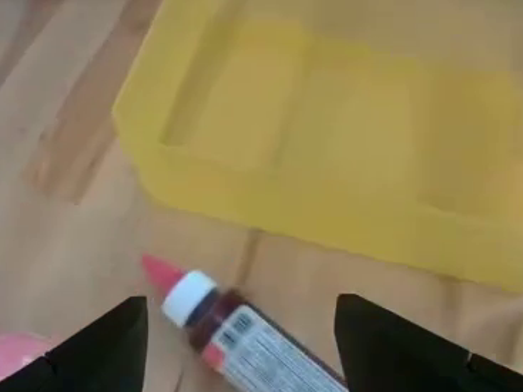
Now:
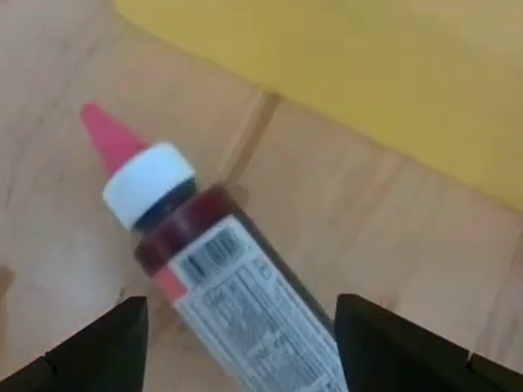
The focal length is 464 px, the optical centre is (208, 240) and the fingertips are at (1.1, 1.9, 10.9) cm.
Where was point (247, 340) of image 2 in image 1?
[269, 377]
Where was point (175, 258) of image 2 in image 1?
[215, 336]
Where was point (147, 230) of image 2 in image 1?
[193, 325]
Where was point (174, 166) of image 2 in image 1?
[203, 282]
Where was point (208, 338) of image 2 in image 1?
[244, 383]
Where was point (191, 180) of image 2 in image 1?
[215, 289]
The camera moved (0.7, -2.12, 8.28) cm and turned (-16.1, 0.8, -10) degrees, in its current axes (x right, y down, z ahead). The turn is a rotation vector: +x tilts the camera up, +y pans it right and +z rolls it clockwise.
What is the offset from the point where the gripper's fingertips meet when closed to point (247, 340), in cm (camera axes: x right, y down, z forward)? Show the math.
Match in image 1: (269, 377)
Lens distortion: small
Without the rotation = (269, 377) rotated by (16.1, -0.8, 10) degrees = (247, 251)
Parallax in y = 251 − 340 = -89 px
Pixels from centre = 251 − 240 = 11 px
Depth = (focal length × move down − pixels from centre × move ahead) ÷ parallax = (464 × (-2.12) − 11 × 8.28) ÷ (-89) = (-983.68 − 91.08) ÷ (-89) = -1074.76 ÷ (-89) = 12.1 cm
Right of the camera = (x − centre x) × depth ÷ focal length = (247 − 208) × 12.1 ÷ 464 = 1.0 cm
Down from the camera = (y − centre y) × depth ÷ focal length = (340 − 240) × 12.1 ÷ 464 = 2.6 cm
Offset = (right, down, depth) − fingertips = (1.0, 2.6, 12.1) − (1.1, 1.9, 10.9) = (-0.1, 0.7, 1.2) cm
Between the fingers? maybe
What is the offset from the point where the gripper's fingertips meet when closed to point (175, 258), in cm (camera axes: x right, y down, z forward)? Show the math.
Match in image 1: (215, 336)
Lens distortion: small
Without the rotation = (215, 336) rotated by (16.1, -0.8, 10) degrees = (203, 204)
Parallax in y = 204 − 258 = -54 px
Pixels from centre = 204 − 240 = -36 px
Depth = (focal length × move down − pixels from centre × move ahead) ÷ parallax = (464 × (-2.12) − (-36) × 8.28) ÷ (-54) = (-983.68 − (-298.08)) ÷ (-54) = -685.6 ÷ (-54) = 12.7 cm
Right of the camera = (x − centre x) × depth ÷ focal length = (175 − 208) × 12.7 ÷ 464 = -0.9 cm
Down from the camera = (y − centre y) × depth ÷ focal length = (258 − 240) × 12.7 ÷ 464 = 0.5 cm
Offset = (right, down, depth) − fingertips = (-0.9, 0.5, 12.7) − (1.1, 1.9, 10.9) = (-2.0, -1.4, 1.8) cm
Between the fingers? no
